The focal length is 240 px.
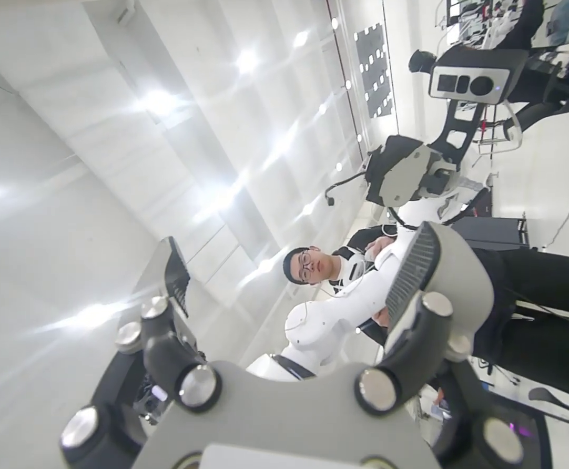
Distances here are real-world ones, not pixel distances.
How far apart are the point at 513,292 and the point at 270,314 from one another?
16.064 feet

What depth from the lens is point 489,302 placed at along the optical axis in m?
0.08

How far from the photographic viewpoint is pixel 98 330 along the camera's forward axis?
11.448ft

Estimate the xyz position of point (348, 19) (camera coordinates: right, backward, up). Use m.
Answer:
(1.615, -5.500, 5.365)

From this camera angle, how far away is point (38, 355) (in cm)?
312.8

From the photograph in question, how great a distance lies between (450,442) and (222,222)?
4.38 meters

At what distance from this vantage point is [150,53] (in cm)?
323.5

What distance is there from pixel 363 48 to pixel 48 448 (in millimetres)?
9524

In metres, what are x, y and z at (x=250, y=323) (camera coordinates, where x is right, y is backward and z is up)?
(-0.700, -5.042, -1.843)

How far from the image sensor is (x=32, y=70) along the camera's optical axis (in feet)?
8.42

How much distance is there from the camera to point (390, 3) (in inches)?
193.62

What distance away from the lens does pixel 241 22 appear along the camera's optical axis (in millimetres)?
3867

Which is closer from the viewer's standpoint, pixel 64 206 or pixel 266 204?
pixel 64 206

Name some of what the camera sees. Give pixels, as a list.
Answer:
- zip tie (343, 183)

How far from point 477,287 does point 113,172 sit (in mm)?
4021

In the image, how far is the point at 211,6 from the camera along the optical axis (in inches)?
138.55

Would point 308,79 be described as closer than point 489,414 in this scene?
No

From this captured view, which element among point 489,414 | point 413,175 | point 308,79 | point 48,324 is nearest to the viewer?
point 489,414
